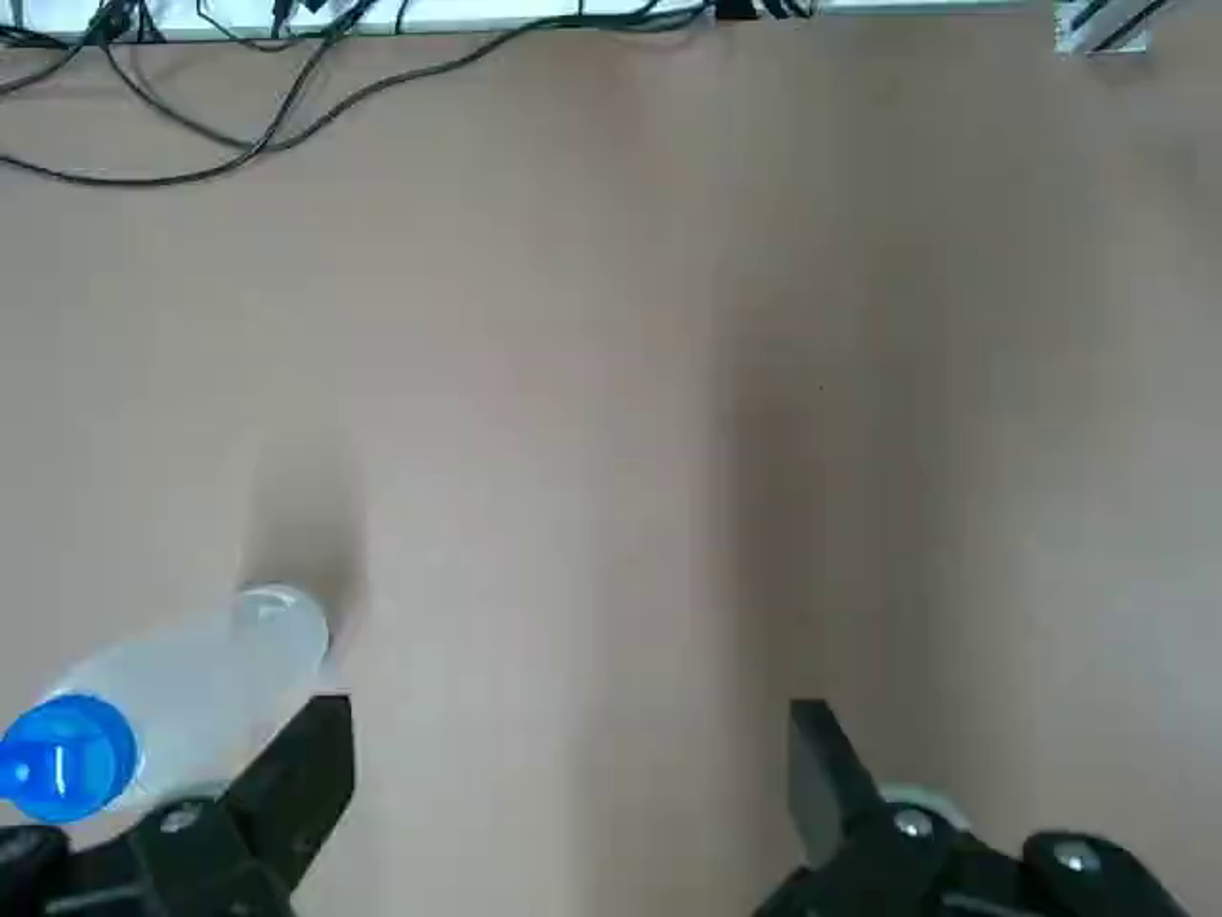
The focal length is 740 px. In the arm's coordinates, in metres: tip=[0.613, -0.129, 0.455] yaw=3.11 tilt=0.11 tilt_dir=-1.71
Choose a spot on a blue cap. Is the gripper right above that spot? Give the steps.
Blue cap: pixel (69, 753)
Going straight down, the gripper lands at: (607, 522)
Error right in the image: about -0.267 m
Error up in the image: about -0.094 m
Image right, in the arm's axes = (cos(yaw), sin(yaw)) = (cos(3.11), sin(3.11)) = (-1.000, 0.032)
Image up, in the arm's axes = (-sin(yaw), cos(yaw)) = (-0.032, -1.000)
Move = error right * image right + error up * image up = -0.267 * (-1.000, 0.032) + (-0.094) * (-0.032, -1.000) = (0.270, 0.085) m
Target = tip + move = (0.613, -0.129) + (0.270, 0.085) = (0.883, -0.044) m
Length of the move = sqrt(0.270^2 + 0.085^2) = 0.283 m
Lined up (within 0.02 m)? 0.283 >= 0.02, so no
